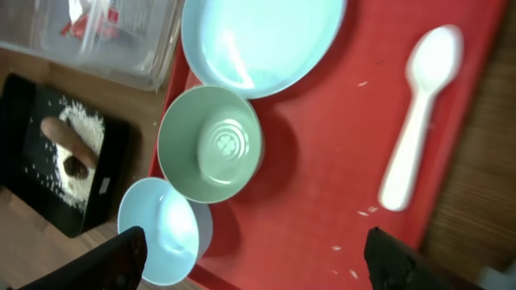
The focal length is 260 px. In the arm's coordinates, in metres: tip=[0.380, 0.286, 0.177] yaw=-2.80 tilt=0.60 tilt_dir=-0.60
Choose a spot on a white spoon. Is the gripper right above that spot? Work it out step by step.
White spoon: at (436, 56)
Spot straight below the gripper: (323, 186)
Error right in the picture ~ 0.096 m
Error up in the picture ~ 0.114 m
Picture right, in the arm's axes = (cos(yaw), sin(yaw)) = (cos(-2.80), sin(-2.80)) = (-0.942, -0.335)
Picture up, in the arm's axes = (-sin(yaw), cos(yaw)) = (0.335, -0.942)
Move = error right * picture right + error up * picture up = 0.096 * (-0.942, -0.335) + 0.114 * (0.335, -0.942) = (-0.052, -0.140) m
Target = tip + move = (0.380, 0.286) + (-0.052, -0.140) = (0.328, 0.146) m
Distance to move = sqrt((-0.052)**2 + (-0.140)**2) = 0.149 m
Lined up (within 0.02 m)? 0.149 >= 0.02, so no
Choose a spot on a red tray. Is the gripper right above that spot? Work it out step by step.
Red tray: at (332, 120)
Spot straight below the gripper: (323, 186)
Error right in the picture ~ 0.010 m
Error up in the picture ~ 0.066 m
Picture right, in the arm's axes = (cos(yaw), sin(yaw)) = (cos(-2.80), sin(-2.80)) = (-0.942, -0.335)
Picture up, in the arm's axes = (-sin(yaw), cos(yaw)) = (0.335, -0.942)
Move = error right * picture right + error up * picture up = 0.010 * (-0.942, -0.335) + 0.066 * (0.335, -0.942) = (0.013, -0.066) m
Target = tip + move = (0.380, 0.286) + (0.013, -0.066) = (0.393, 0.220) m
Distance to move = sqrt(0.013**2 + (-0.066)**2) = 0.067 m
Lined up (within 0.02 m)? 0.067 >= 0.02, so no
